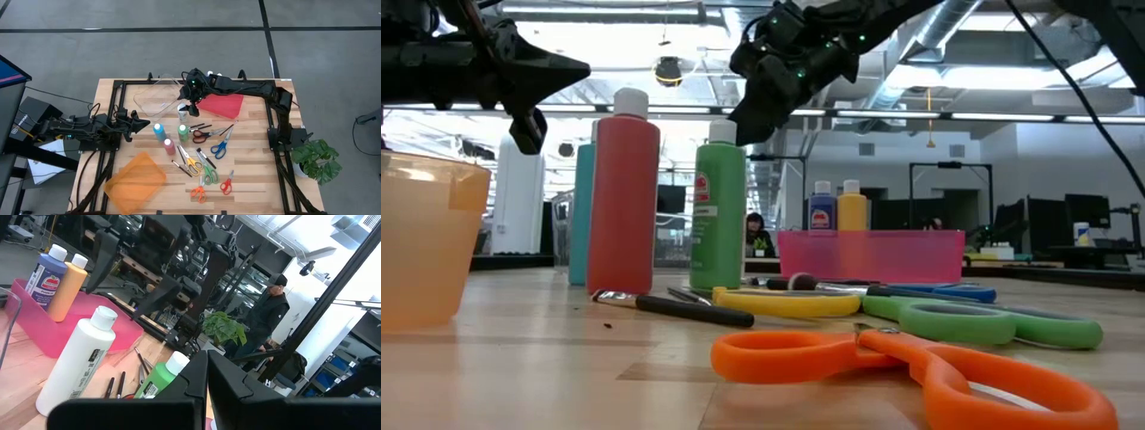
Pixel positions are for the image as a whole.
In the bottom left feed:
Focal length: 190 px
(1) Within 0.05 m, is the end effector aimed at the green bottle at (159, 378)? Return a boolean.
Solution: false
(2) 0.068 m forward along the gripper axis — would that still leave it short of the white bottle at (78, 360)? Return a boolean.
Solution: true
(3) how much do we shift the wrist sideways to center the fingers on the white bottle at (78, 360)
Give it in m.
Solution: It comes to 0.152 m to the left.
(4) Depth reading at the green bottle at (159, 378) in m?
Solution: Roughly 0.249 m.
